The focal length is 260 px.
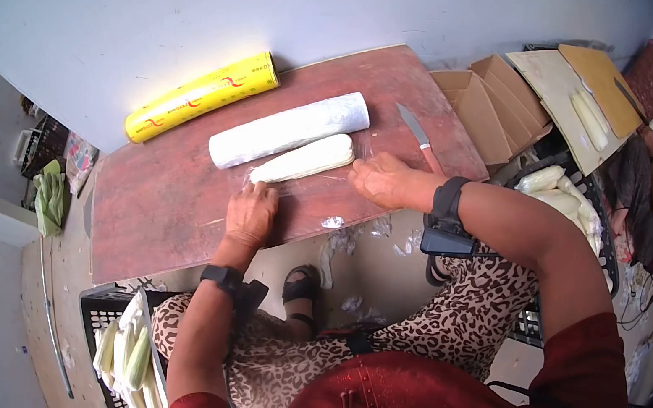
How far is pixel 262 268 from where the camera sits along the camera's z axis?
2.379ft

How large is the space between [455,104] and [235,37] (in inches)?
25.07

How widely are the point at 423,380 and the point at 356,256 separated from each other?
0.482m

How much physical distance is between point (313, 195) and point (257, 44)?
0.361 metres

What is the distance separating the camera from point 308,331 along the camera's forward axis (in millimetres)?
577

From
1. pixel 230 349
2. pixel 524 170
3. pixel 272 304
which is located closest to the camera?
pixel 230 349

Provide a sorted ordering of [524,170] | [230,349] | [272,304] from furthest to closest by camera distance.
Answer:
[272,304], [524,170], [230,349]

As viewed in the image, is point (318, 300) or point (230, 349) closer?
point (230, 349)

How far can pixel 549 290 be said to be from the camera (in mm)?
162

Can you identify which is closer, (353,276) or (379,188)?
(379,188)

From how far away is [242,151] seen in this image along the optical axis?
459 mm

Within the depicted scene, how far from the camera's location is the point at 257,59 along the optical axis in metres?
0.469

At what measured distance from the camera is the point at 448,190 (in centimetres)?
28.2

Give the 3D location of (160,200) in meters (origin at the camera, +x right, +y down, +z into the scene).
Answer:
(-0.379, -0.006, 0.502)

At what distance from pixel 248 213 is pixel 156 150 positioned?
0.386m

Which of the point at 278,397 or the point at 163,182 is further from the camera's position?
the point at 163,182

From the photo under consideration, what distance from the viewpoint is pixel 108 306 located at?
22.64 inches

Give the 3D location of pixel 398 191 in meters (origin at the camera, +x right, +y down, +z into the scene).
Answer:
(0.097, -0.016, 0.342)

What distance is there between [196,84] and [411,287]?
729 millimetres

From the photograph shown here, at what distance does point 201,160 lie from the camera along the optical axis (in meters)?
0.514

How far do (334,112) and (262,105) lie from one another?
7.78 inches

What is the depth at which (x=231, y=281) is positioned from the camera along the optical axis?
0.316 meters

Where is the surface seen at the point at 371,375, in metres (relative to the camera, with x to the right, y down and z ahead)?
(0.058, 0.214, 0.267)
